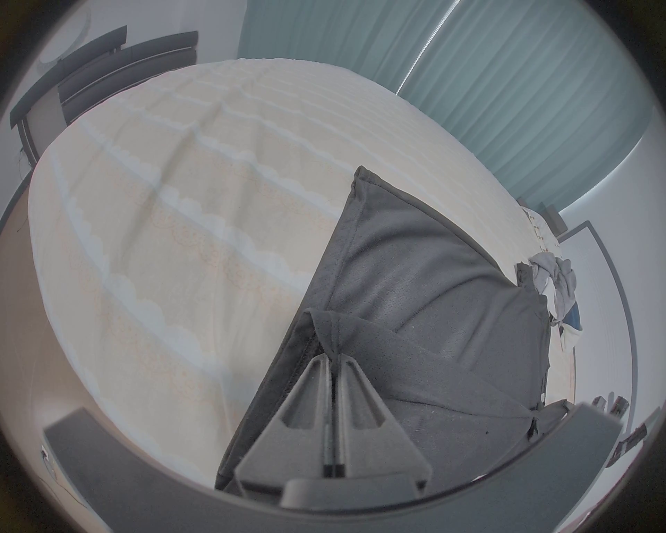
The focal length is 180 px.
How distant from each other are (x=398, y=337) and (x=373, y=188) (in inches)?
6.20

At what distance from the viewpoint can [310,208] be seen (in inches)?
6.15

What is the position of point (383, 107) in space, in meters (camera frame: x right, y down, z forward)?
(0.159, -0.495, 0.431)

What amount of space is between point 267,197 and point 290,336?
4.47 inches

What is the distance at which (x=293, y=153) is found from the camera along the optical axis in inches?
7.11

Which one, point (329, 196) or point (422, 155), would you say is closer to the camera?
point (329, 196)

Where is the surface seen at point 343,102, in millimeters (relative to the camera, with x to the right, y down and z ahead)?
(25, -373, 320)

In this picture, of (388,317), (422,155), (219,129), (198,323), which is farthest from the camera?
(422,155)

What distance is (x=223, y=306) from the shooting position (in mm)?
99

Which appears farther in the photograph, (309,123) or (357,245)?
(309,123)

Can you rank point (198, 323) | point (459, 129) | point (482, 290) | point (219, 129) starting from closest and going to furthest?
1. point (198, 323)
2. point (219, 129)
3. point (482, 290)
4. point (459, 129)

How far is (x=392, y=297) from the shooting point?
14.0 cm

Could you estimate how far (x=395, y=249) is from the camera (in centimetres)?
16.5

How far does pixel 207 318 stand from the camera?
9.3 cm

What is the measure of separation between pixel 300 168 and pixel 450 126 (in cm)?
142.9

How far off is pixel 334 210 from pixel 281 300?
9.8cm

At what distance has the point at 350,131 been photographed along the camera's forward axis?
254mm

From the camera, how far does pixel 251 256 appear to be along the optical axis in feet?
0.391

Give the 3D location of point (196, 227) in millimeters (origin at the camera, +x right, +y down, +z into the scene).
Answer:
(-99, -29, 112)

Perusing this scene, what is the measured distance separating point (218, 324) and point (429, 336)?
0.508 feet

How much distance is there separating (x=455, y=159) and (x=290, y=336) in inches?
27.07

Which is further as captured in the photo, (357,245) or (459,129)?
(459,129)

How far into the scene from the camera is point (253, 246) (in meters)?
0.123
